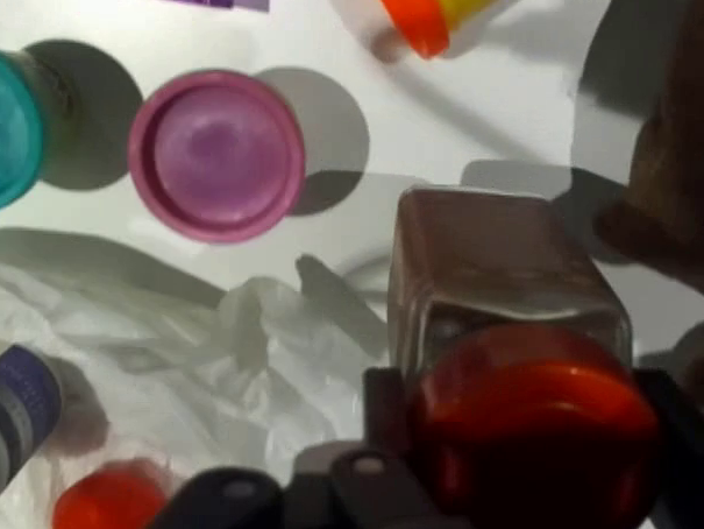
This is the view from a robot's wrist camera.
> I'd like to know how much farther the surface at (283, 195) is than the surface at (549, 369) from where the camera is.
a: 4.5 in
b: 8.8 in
a
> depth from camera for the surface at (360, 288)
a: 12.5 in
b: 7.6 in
a
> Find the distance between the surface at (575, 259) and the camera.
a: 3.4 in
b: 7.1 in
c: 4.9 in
b
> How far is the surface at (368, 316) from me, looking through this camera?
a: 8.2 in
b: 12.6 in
b
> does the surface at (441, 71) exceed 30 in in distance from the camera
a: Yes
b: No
b
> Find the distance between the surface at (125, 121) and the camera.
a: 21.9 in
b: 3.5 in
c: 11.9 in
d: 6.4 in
c
